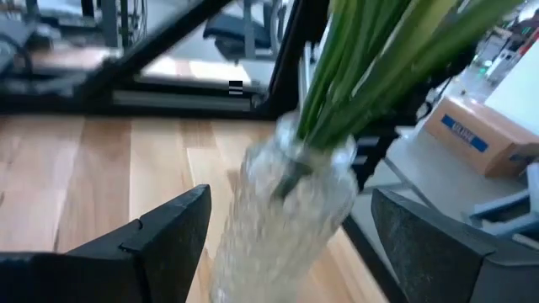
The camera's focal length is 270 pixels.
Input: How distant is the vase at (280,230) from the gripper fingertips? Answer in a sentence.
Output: From the end effector fingertips to the vase at (280,230) it is 2 cm.
